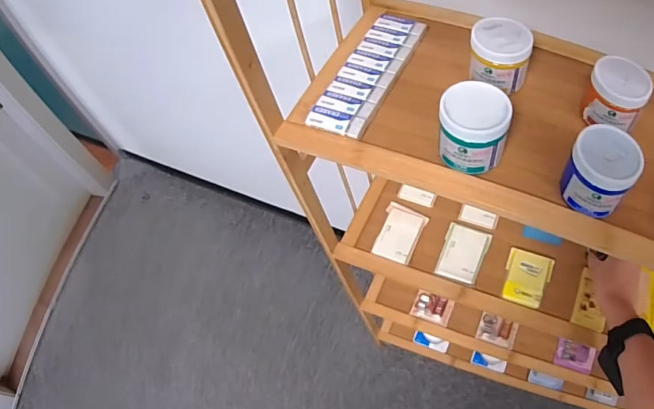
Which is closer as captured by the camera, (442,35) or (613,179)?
(613,179)

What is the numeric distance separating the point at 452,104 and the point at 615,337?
332 mm

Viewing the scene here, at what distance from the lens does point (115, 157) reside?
1.755 meters

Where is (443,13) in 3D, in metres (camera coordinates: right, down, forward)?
(0.122, -0.219, 0.473)

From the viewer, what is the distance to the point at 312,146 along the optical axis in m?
0.414

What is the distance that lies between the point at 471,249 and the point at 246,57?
1.379 ft

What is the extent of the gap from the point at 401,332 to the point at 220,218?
758mm

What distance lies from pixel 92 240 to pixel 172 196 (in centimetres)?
39.7

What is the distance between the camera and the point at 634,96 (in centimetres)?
32.0

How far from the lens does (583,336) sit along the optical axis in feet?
1.745

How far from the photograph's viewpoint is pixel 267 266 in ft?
4.694

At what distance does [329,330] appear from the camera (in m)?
1.306

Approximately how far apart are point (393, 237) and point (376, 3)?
1.071ft

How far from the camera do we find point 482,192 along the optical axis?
0.353 meters

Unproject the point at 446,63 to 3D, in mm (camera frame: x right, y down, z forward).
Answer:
(115, -144, 436)

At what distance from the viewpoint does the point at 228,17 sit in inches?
12.26

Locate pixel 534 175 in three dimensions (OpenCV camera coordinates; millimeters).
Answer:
(172, -27, 354)

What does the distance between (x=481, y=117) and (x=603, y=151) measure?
9.7cm

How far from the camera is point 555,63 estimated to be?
1.347ft
